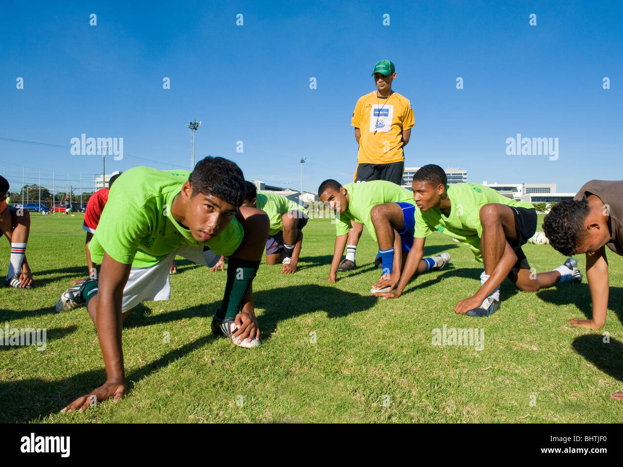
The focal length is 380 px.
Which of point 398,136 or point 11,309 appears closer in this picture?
point 11,309

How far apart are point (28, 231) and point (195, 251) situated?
3846 millimetres

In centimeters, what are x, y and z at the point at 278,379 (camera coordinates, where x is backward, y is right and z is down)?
(-256, -22, 98)

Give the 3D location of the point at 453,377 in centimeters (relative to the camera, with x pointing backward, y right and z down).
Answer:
(-258, 96, 97)

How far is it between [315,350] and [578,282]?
4.70 metres

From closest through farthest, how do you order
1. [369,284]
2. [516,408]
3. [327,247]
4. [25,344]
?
1. [516,408]
2. [25,344]
3. [369,284]
4. [327,247]

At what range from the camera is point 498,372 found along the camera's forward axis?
2.68 meters

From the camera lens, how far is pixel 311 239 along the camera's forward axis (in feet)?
46.0

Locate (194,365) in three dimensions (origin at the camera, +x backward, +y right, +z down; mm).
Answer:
(-2759, -843, 950)

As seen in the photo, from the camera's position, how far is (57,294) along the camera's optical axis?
4859 mm

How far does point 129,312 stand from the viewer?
379 centimetres

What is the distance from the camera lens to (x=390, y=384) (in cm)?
248

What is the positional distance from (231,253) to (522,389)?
2.41 metres

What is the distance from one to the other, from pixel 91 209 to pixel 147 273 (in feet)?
10.4

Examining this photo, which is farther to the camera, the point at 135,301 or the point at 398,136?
the point at 398,136

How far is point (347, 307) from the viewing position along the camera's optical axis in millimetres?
4345

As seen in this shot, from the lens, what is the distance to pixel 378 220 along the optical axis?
17.9 feet

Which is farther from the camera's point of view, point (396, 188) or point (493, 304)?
point (396, 188)

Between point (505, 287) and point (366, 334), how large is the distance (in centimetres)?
308

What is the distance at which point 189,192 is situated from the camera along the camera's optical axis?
248 cm

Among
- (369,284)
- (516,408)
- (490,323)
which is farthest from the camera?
(369,284)

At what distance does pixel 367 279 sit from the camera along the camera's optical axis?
6.05 meters

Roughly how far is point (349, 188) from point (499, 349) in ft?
11.5
